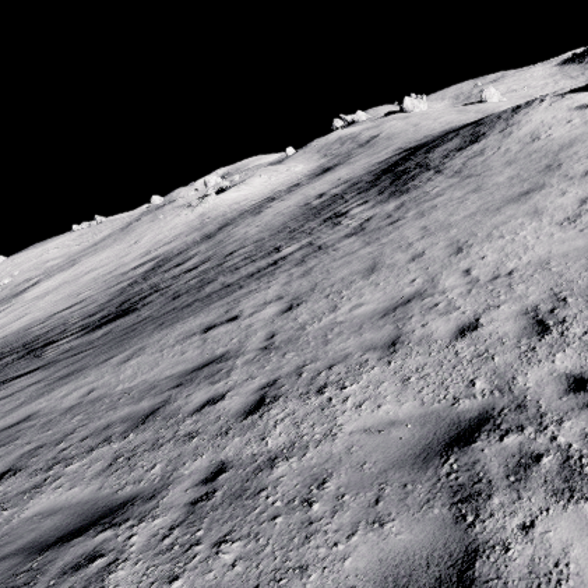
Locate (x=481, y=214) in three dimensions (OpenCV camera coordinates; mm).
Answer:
(5028, -2153, 11409)

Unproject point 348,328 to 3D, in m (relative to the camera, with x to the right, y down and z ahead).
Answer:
(1.02, 0.60, 8.22)

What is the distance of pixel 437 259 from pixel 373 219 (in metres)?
6.14

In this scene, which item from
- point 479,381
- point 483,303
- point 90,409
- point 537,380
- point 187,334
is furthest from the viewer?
point 187,334

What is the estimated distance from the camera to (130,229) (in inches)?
1811

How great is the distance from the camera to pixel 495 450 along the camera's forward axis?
415 cm

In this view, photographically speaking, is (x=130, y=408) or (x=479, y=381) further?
(x=130, y=408)

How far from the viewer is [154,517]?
5.00 metres

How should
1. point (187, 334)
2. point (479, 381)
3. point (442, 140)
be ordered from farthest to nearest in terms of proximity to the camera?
point (442, 140)
point (187, 334)
point (479, 381)

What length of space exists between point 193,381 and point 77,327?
14.2 m

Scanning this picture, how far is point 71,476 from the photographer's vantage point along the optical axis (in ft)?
21.9

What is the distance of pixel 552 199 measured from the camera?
10379 millimetres

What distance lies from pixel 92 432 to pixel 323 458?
15.2 ft

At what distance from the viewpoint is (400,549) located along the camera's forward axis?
11.4 feet

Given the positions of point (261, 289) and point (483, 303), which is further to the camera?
point (261, 289)

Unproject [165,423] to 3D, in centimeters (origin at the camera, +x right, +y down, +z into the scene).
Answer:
(-190, 191, 724)

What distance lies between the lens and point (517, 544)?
10.5 ft

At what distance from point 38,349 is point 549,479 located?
19.3m

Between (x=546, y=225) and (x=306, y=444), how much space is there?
7289mm

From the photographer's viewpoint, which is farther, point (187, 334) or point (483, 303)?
point (187, 334)

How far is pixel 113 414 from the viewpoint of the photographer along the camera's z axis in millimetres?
8385

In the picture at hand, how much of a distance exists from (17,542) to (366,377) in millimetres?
4349

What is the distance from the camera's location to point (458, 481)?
3.95m
